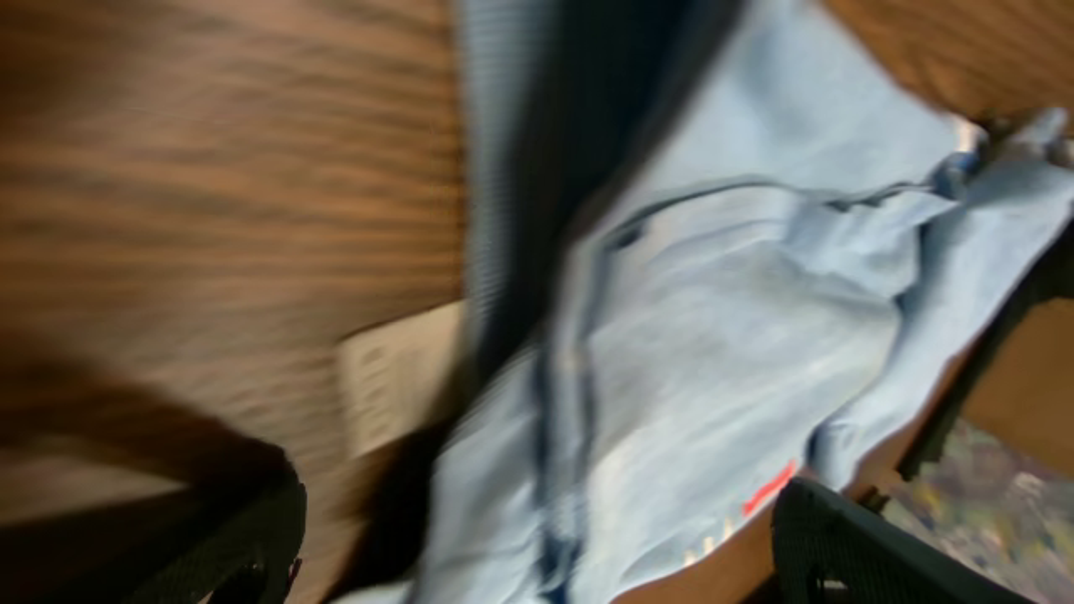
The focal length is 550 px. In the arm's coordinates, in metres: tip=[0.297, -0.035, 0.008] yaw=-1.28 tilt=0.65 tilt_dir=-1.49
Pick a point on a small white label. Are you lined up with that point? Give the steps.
Small white label: pixel (400, 359)
Spot straight below the gripper: (485, 441)
Error right in the image ≈ -0.010 m
Error up in the image ≈ 0.019 m
Image right, in the arm's axes = (cos(yaw), sin(yaw)) = (cos(-1.28), sin(-1.28)) = (0.287, -0.958)
Image up, in the arm's axes = (-sin(yaw), cos(yaw)) = (0.958, 0.287)
Move = error right × image right + error up × image up = -0.010 × (0.287, -0.958) + 0.019 × (0.958, 0.287) = (0.015, 0.015) m
Goal = tip + move = (0.297, -0.035) + (0.015, 0.015) = (0.312, -0.020) m
Length of the move = √(0.015² + 0.015²) = 0.021 m
Lined up (within 0.02 m)? 0.021 ≥ 0.02, so no
